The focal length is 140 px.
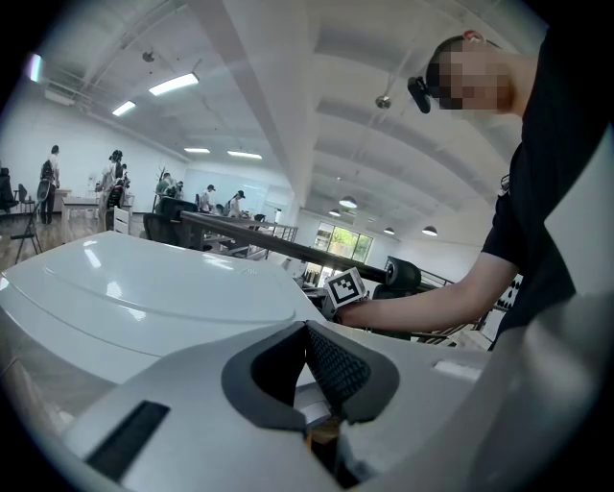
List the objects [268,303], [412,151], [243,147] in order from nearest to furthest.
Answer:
[268,303], [412,151], [243,147]

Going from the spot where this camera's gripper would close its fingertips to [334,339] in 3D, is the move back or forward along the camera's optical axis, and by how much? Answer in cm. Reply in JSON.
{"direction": "back", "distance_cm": 3.5}

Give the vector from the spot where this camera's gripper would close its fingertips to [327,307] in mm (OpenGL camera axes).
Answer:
(38, -80, -194)

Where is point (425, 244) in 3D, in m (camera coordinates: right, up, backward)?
(4.835, 0.074, -4.938)

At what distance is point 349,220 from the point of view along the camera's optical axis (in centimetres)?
575.8

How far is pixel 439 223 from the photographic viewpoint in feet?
14.286

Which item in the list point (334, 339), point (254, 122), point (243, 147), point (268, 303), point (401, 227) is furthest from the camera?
point (401, 227)

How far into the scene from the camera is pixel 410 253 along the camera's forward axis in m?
5.474

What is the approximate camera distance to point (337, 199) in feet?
18.489

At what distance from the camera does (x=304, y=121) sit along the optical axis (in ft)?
7.409

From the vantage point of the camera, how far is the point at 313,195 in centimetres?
572.9

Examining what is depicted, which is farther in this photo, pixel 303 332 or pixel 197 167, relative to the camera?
pixel 197 167

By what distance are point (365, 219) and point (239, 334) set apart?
6115 mm

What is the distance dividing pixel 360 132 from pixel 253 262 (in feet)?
12.649

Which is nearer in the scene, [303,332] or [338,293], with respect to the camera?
[303,332]

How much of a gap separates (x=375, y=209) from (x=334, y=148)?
2920mm

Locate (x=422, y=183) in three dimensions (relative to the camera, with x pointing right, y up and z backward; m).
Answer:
(3.485, 1.905, -3.472)

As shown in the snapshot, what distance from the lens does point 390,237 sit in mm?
5828

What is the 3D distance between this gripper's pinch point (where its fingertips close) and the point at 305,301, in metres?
0.135

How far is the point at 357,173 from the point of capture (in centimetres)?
431.0

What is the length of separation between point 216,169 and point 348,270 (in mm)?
6597

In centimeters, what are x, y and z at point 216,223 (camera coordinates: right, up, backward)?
(-58.5, 14.9, -84.8)

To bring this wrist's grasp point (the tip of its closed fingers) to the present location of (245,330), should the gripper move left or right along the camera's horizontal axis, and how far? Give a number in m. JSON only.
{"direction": "left", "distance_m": 0.073}

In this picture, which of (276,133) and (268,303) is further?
(276,133)

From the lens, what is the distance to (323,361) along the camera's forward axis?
0.077m

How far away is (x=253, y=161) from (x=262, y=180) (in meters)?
0.765

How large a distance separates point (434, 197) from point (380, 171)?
6.893ft
